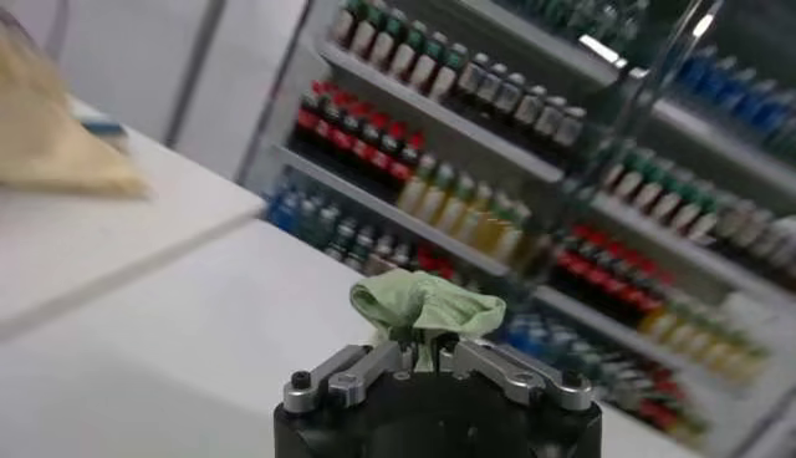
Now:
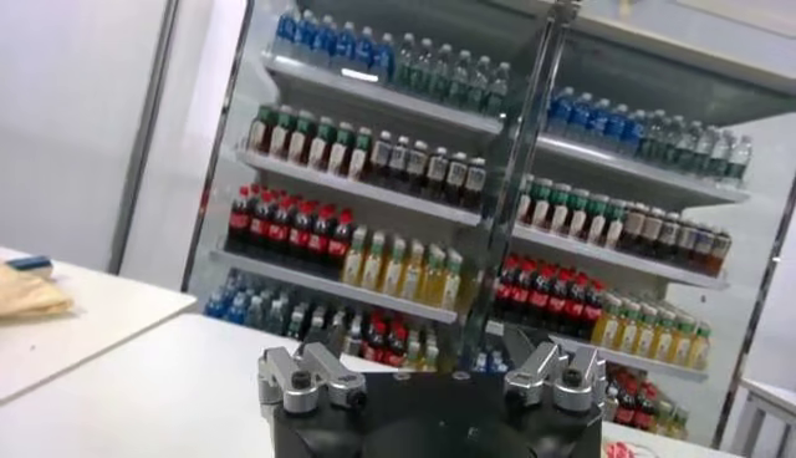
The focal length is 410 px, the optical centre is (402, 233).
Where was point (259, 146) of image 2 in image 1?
[341, 40]
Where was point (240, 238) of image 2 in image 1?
[305, 137]
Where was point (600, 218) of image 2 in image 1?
[692, 207]
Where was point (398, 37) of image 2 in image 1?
out of view
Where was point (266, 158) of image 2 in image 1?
[346, 56]
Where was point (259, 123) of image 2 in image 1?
[346, 13]
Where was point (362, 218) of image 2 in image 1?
[433, 145]
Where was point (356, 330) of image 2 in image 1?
[401, 259]
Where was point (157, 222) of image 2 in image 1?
[219, 98]
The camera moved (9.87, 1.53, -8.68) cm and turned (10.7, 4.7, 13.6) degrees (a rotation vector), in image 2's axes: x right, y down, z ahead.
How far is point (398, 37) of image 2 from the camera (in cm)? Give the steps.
Match in image 1: out of view, so can't triangulate
Depth ≈ 157.0 cm
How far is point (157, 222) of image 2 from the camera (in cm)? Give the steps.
Match in image 1: (219, 98)
Lens distortion: small
Corrected for the turn = (219, 98) rotated by (-10.7, -4.7, -13.6) degrees = (166, 225)
Parallax in x = 166 - 157 = 9 px, too small to triangulate
Depth ≈ 205.7 cm
